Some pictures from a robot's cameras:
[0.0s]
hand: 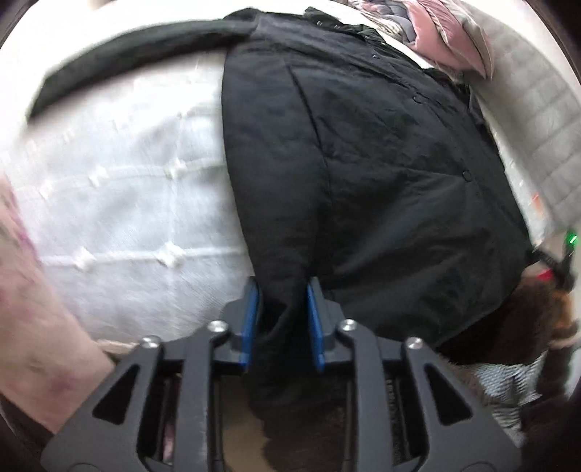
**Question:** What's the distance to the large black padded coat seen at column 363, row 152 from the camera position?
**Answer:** approximately 17.3cm

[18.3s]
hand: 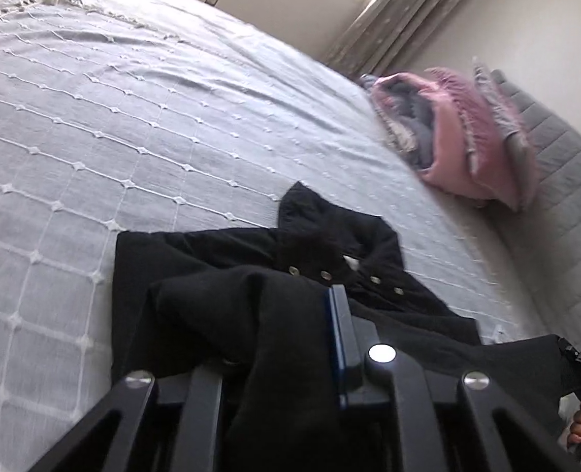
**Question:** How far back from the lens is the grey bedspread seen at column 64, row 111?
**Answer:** approximately 34.9cm

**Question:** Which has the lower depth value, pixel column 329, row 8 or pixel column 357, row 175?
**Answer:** pixel column 357, row 175

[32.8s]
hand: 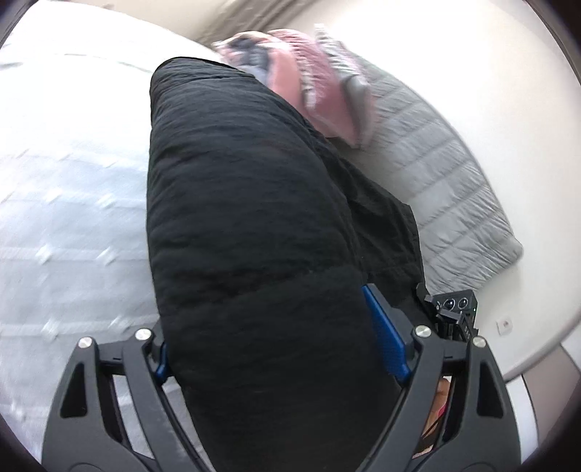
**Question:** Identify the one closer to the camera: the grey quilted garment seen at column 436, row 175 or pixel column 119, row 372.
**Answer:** pixel column 119, row 372

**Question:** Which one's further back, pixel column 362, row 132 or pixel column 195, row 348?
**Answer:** pixel column 362, row 132

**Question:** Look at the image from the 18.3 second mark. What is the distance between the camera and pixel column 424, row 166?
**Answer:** approximately 104.1cm

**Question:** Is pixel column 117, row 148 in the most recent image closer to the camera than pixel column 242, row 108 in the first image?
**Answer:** no

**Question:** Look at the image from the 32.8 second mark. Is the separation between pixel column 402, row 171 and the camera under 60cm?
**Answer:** no

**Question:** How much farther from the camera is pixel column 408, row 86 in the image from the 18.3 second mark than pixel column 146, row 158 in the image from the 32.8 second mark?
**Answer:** 85.6cm

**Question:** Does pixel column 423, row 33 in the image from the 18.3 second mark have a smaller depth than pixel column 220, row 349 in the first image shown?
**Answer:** no

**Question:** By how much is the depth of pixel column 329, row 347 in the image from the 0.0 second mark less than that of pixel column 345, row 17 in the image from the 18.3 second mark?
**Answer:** 187.2cm

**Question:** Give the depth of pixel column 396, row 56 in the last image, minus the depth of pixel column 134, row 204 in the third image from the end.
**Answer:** 86.1cm

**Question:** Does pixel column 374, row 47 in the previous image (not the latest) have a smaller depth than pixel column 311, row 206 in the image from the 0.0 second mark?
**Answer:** no

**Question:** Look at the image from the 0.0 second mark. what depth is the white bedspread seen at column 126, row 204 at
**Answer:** approximately 14.2cm

